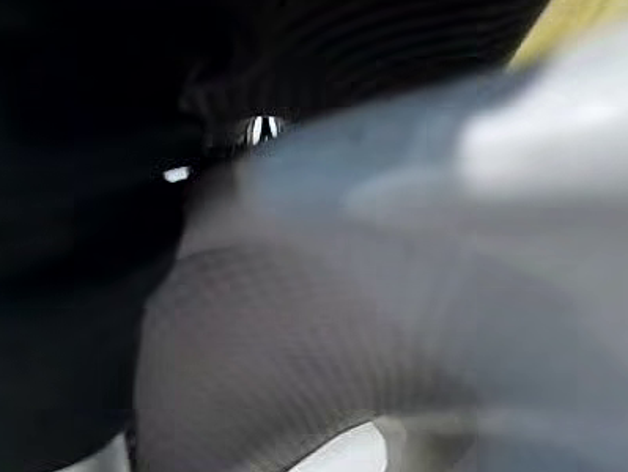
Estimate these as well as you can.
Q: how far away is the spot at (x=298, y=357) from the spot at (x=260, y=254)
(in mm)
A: Approx. 20 mm.
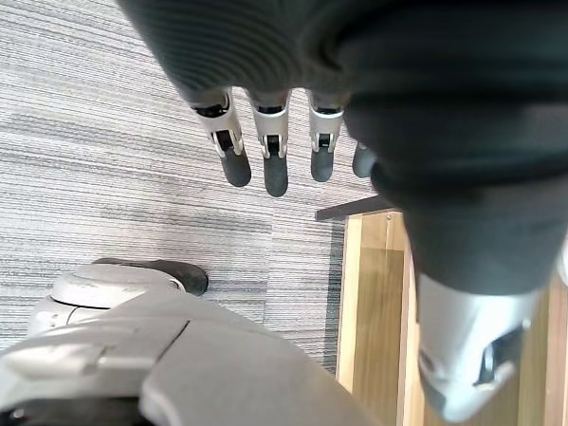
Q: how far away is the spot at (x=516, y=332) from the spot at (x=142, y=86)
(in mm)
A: Approx. 594 mm.
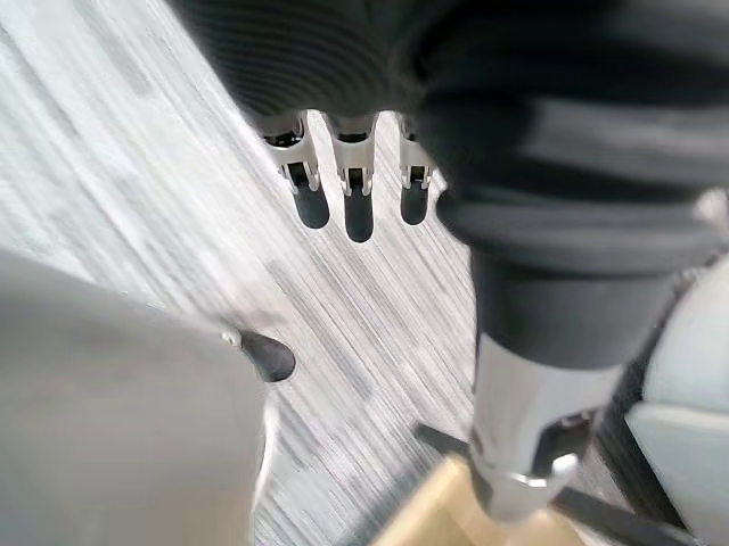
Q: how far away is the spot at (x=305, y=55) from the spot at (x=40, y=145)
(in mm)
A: Approx. 631 mm.
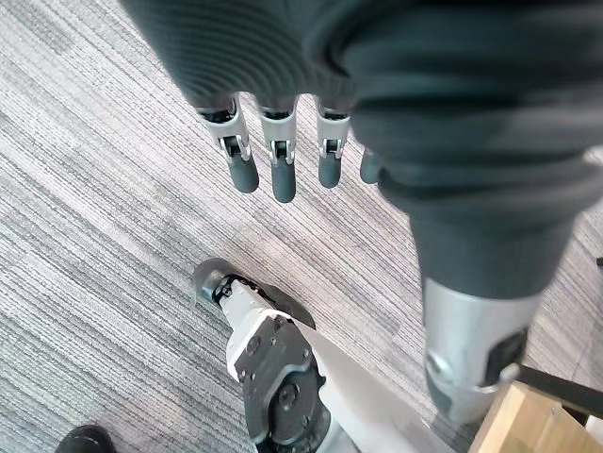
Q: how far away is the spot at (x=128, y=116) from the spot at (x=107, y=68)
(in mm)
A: Approx. 75 mm.
